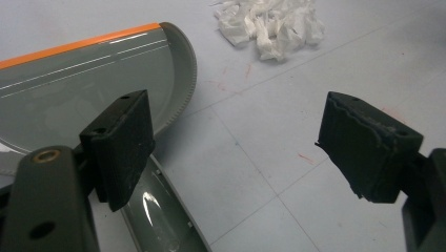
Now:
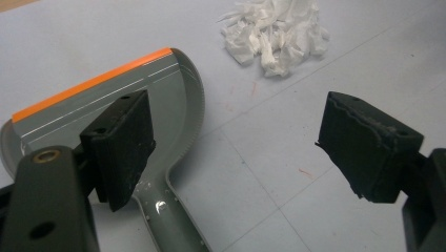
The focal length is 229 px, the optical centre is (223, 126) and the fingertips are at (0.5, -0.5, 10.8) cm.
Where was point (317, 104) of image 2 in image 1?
[314, 90]
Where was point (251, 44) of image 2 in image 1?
[247, 26]
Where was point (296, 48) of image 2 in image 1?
[293, 32]
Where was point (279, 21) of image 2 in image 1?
[274, 10]
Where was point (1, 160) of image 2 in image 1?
out of view
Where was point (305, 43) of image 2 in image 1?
[302, 29]
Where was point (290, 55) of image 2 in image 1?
[289, 36]
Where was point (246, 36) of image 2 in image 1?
[242, 16]
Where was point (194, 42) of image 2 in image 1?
[185, 21]
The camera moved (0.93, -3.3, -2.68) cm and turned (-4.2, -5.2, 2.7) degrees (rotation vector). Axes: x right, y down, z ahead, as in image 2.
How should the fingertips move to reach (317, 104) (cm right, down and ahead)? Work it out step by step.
Same point in image 1: (314, 90)
Lens distortion: small
Without the rotation = (314, 90) rotated by (4.2, 5.2, -2.7) degrees = (338, 66)
Disparity in y = 66 - 104 = -38 px
Pixels from centre = 66 - 126 = -60 px
Depth = (focal length · move down - pixels from centre · move ahead) / disparity = (229 · (-3.3) - (-60) · (-2.68)) / (-38) = (-755.7 - 160.8) / (-38) = -916.5 / (-38) = 24.1 cm
Right of the camera = (x - centre x) · depth / focal length = (317 - 223) · 24.1 / 229 = 9.9 cm
Down from the camera = (y - centre y) · depth / focal length = (104 - 126) · 24.1 / 229 = -2.3 cm
Offset = (right, down, depth) - fingertips = (9.9, -2.3, 24.1) - (0.5, -0.5, 10.8) = (9.4, -1.8, 13.3) cm
If I closed now, would that point be between the fingertips? no
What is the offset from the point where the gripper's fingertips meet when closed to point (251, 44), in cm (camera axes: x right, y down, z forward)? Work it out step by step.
Same point in image 1: (247, 26)
Lens distortion: small
Without the rotation = (247, 26) rotated by (4.2, 5.2, -2.7) degrees = (264, 2)
Disparity in y = 2 - 44 = -42 px
Pixels from centre = 2 - 126 = -124 px
Depth = (focal length · move down - pixels from centre · move ahead) / disparity = (229 · (-3.3) - (-124) · (-2.68)) / (-42) = (-755.7 - 332.32) / (-42) = -1088.02 / (-42) = 25.9 cm
Right of the camera = (x - centre x) · depth / focal length = (251 - 223) · 25.9 / 229 = 3.2 cm
Down from the camera = (y - centre y) · depth / focal length = (44 - 126) · 25.9 / 229 = -9.3 cm
Offset = (right, down, depth) - fingertips = (3.2, -9.3, 25.9) - (0.5, -0.5, 10.8) = (2.7, -8.8, 15.1) cm
If I closed now, would that point be between the fingertips? no
